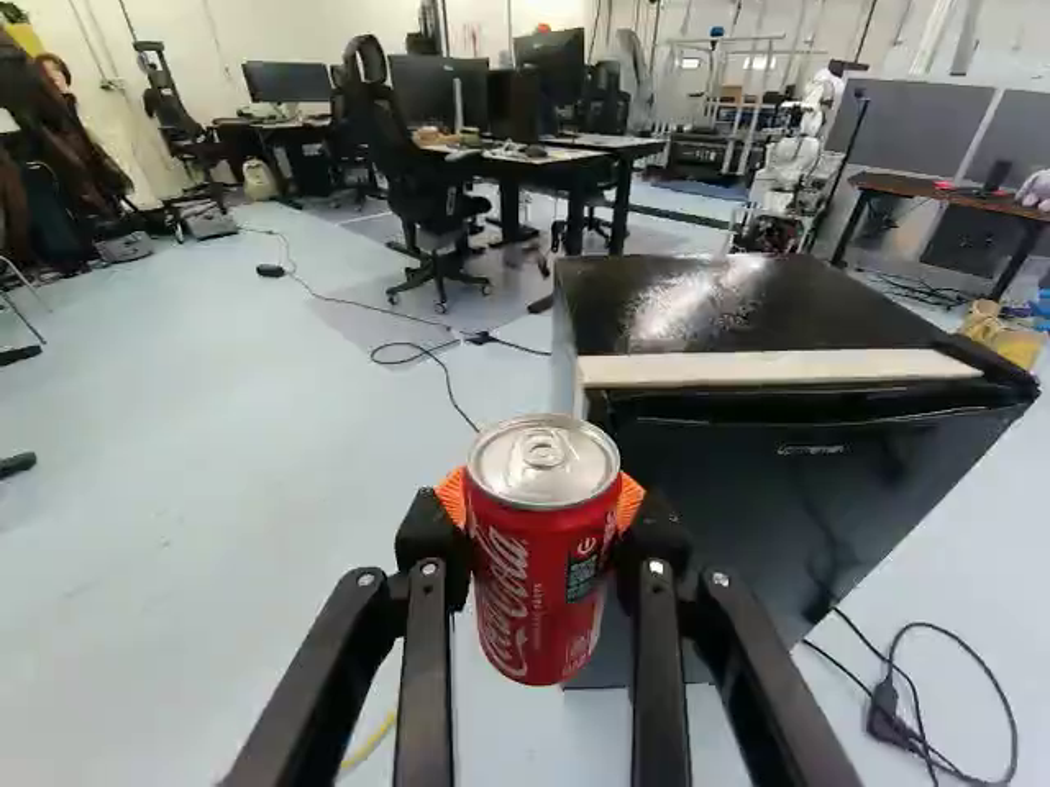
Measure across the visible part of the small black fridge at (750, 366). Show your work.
Actual span ≈ 56.5 cm
Endpoints: (635, 255), (915, 525)
Apparent span = √((915 - 635)² + (525 - 255)²) = 389 px
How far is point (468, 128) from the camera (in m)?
2.621
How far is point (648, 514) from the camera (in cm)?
14.7
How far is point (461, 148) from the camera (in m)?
2.020
